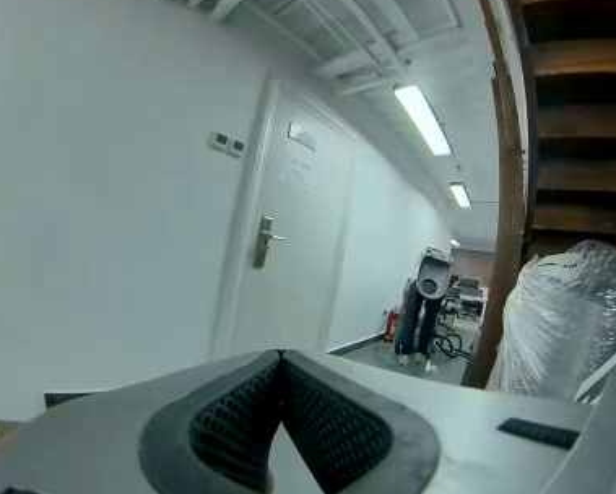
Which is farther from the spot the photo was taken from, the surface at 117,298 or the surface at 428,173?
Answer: The surface at 428,173.
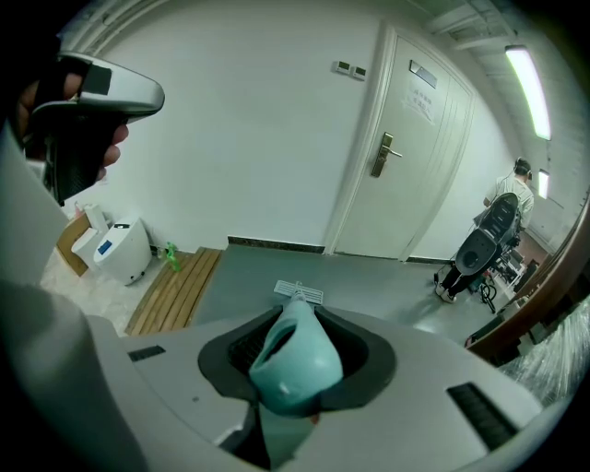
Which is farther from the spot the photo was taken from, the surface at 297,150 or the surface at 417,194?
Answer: The surface at 417,194.
